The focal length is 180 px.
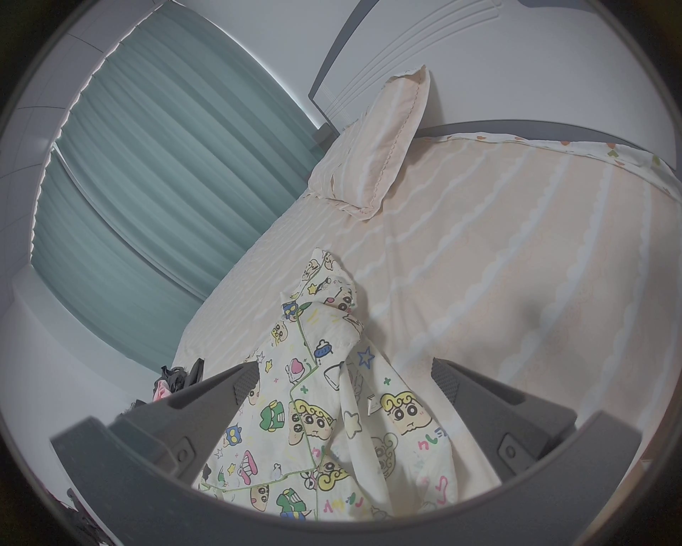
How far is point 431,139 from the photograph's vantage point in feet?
1.44

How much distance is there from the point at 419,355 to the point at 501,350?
0.08 metres

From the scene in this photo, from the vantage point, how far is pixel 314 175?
79.0 centimetres

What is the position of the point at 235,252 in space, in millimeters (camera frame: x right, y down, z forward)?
(-895, -176, 1427)

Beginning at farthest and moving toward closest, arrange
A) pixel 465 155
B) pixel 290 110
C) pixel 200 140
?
pixel 290 110, pixel 200 140, pixel 465 155

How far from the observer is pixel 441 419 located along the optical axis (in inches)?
4.60

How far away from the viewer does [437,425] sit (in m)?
0.11

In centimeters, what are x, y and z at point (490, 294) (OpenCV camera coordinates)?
(15.2, 2.1, 15.4)

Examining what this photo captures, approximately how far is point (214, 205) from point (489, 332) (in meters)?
1.65

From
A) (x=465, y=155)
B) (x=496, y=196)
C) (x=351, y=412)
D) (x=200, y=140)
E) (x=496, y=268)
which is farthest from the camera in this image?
(x=200, y=140)

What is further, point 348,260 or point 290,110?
point 290,110

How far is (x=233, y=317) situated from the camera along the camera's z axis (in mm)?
572

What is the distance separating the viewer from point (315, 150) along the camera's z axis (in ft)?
4.40

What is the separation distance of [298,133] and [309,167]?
11.73 inches

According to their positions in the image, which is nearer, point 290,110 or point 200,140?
point 200,140

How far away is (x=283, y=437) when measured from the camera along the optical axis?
17.9 centimetres

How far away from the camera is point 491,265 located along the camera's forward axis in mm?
168

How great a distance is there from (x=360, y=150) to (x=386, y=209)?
6.92 inches

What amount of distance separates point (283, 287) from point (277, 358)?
19.9 cm

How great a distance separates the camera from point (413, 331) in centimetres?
18.7

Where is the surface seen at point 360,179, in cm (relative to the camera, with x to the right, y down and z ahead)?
(4.7, -22.0, 40.2)

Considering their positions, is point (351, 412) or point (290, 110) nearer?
point (351, 412)

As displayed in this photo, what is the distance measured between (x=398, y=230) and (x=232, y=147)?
4.778 ft
